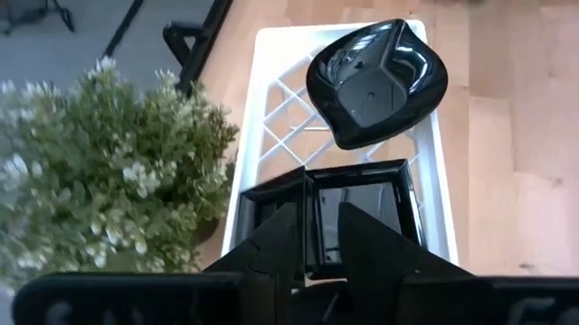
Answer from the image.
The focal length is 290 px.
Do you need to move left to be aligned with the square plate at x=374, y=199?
No

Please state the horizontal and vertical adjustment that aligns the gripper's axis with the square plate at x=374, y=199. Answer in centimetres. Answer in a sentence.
It's 3.8 cm to the right and 2.1 cm down.

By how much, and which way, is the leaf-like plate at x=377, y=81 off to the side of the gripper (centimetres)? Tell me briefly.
Just about 4.5 cm to the right.

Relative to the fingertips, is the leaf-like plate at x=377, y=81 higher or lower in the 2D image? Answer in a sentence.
The leaf-like plate at x=377, y=81 is higher in the 2D image.

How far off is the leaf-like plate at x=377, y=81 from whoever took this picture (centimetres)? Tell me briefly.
18.9 cm, roughly.

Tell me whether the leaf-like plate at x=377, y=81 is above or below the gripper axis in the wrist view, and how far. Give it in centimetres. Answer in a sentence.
Go 4.2 cm up.

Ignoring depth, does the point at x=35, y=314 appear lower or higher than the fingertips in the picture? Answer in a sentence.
The point at x=35, y=314 is lower in the picture.

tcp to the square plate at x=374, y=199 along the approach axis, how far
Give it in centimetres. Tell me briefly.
Estimated 5.6 cm.

